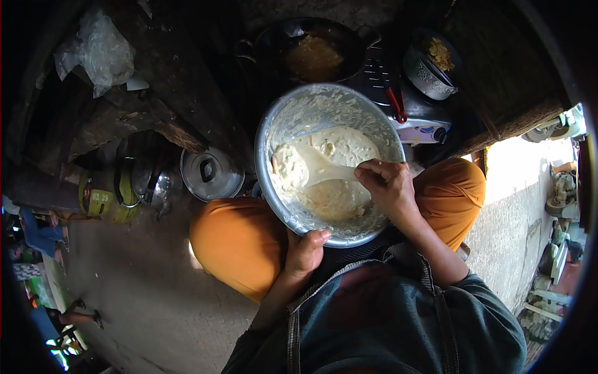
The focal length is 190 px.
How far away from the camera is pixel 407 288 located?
193 mm

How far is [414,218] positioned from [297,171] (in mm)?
174

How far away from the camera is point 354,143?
12.98 inches

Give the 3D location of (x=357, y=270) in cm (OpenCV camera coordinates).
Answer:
(9.2, 13.2, 26.8)

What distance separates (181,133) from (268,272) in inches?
10.09

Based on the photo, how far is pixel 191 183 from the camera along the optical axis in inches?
23.24

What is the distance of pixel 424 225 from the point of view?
0.211 m

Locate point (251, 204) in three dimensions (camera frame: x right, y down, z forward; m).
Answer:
(-0.071, 0.029, 0.287)

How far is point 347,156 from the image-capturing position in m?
0.325

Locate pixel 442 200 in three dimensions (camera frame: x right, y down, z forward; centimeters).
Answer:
(25.6, 2.7, 27.0)

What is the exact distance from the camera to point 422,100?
1.574 ft

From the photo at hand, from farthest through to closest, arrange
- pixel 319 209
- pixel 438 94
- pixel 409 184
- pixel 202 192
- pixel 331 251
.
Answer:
pixel 202 192 → pixel 438 94 → pixel 319 209 → pixel 331 251 → pixel 409 184

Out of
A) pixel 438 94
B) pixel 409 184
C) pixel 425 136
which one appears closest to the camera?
pixel 409 184

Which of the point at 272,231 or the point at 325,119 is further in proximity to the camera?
the point at 325,119

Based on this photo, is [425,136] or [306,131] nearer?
[306,131]

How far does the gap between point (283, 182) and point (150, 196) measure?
1.617 feet

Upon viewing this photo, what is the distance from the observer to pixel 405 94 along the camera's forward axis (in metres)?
0.477

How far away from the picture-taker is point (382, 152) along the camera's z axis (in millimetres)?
323

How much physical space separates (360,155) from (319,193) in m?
0.102

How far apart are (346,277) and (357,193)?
0.138 m

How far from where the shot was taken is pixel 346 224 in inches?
11.43

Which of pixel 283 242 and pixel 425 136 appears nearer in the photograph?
pixel 283 242

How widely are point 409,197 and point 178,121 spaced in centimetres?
32.8
